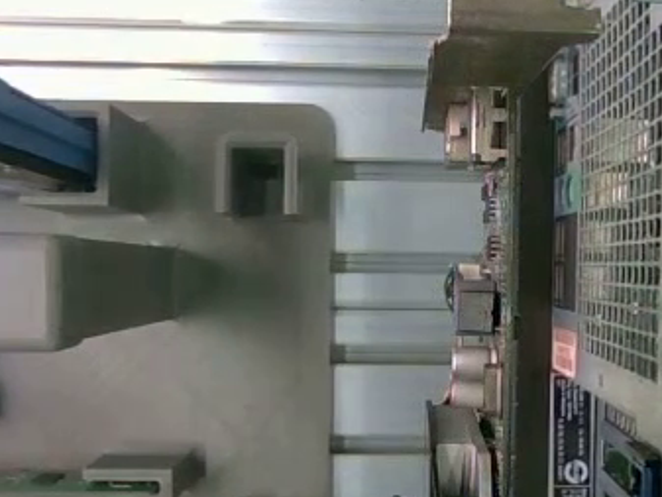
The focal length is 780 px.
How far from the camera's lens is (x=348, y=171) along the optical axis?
0.339 metres

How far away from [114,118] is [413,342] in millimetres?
149

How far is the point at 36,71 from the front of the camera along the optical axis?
0.351 metres

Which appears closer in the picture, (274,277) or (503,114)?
(503,114)

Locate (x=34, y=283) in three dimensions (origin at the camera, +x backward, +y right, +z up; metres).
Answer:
(-0.196, -0.071, -0.009)

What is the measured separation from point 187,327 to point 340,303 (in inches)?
2.57

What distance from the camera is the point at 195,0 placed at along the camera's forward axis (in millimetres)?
346

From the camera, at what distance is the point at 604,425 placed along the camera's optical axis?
0.298 metres

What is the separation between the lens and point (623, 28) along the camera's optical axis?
22.4cm

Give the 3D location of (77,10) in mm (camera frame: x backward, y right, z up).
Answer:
(-350, -106, 100)

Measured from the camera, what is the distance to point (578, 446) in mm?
309

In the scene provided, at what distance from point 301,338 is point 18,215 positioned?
128mm

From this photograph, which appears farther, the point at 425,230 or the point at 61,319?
the point at 425,230

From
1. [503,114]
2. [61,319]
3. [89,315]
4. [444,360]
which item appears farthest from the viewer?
[444,360]

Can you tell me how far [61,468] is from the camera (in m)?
0.338

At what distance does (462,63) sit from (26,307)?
124mm

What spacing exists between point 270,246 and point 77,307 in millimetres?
133

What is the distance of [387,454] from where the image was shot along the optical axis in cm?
33.3

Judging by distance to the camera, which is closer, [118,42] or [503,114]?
[503,114]

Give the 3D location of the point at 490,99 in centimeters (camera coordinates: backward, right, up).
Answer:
(-14.6, 3.0, 2.8)

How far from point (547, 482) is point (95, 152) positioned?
0.222m

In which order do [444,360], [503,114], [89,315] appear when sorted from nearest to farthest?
[503,114], [89,315], [444,360]

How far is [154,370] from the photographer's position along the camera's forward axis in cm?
33.7
